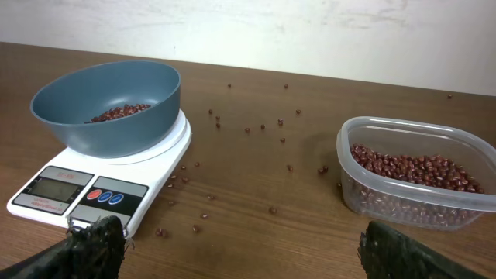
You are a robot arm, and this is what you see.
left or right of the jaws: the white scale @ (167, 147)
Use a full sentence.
Horizontally, the white scale @ (167, 147) is offset from the gripper to the left.
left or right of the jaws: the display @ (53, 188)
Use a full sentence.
Horizontally, the display @ (53, 188) is offset from the gripper to the left.
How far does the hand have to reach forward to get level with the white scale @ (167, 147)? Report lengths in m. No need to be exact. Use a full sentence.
The along-axis distance from the fingertips to the white scale @ (167, 147) works out to 0.22 m.
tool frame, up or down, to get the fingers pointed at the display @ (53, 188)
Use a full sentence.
To aim directly at the display @ (53, 188), the end effector must shift, in its own frame, down.
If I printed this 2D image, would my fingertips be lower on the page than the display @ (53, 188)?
Yes.
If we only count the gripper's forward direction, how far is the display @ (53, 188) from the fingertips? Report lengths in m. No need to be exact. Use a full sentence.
The remaining forward travel before the fingers are even with the display @ (53, 188) is 0.17 m.
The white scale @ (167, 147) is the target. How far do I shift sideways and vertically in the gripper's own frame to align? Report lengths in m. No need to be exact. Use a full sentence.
The alignment correction needed for the white scale @ (167, 147) in the gripper frame is 0.10 m to the left and 0.07 m down.
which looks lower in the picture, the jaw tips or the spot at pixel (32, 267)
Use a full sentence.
In the picture, the spot at pixel (32, 267) appears lower than the jaw tips.
